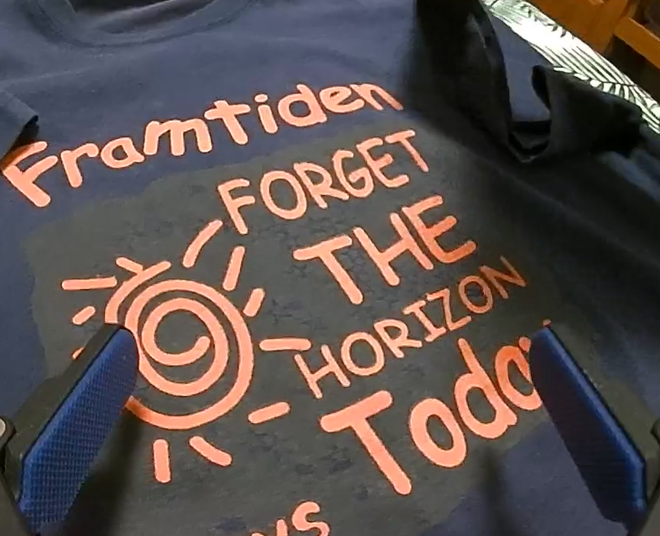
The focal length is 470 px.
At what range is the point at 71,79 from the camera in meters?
0.192

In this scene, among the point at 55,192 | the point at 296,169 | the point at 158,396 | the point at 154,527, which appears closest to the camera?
the point at 154,527

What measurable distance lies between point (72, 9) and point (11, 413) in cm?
22.5

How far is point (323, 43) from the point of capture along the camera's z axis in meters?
0.255

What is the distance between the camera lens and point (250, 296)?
0.153m

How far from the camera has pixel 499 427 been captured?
0.453ft

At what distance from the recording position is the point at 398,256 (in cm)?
17.4

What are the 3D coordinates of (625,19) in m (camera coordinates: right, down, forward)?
(0.825, -0.654, 0.981)

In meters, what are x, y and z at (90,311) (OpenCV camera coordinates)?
(-0.077, 0.016, 0.138)

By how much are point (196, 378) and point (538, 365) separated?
0.094 m

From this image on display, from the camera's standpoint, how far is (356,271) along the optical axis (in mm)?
167

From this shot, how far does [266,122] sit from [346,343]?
0.366 feet

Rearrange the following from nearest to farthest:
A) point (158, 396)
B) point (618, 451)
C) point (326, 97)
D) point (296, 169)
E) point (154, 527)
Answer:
1. point (618, 451)
2. point (154, 527)
3. point (158, 396)
4. point (296, 169)
5. point (326, 97)

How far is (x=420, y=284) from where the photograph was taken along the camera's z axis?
16.8cm

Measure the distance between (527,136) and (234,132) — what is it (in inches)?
5.78

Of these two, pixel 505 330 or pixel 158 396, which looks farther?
pixel 505 330

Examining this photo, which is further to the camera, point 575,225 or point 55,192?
point 575,225

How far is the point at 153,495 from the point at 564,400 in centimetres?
10.4

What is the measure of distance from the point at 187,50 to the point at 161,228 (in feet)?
0.400

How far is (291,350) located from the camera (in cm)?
14.5

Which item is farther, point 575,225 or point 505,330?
point 575,225

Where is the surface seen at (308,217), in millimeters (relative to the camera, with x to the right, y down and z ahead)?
(-8, -19, 177)

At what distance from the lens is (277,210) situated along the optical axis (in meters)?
0.177
